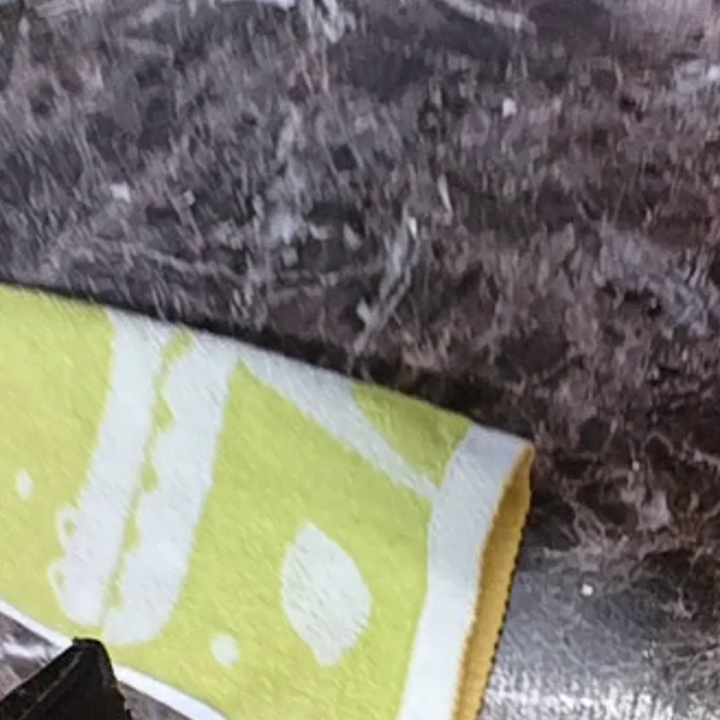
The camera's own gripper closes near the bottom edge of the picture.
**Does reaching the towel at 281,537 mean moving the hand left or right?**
Left

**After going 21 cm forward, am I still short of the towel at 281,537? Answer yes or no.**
No

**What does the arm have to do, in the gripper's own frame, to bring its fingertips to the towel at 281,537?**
4.6 cm to the left, 6.0 cm down, 9.7 cm forward

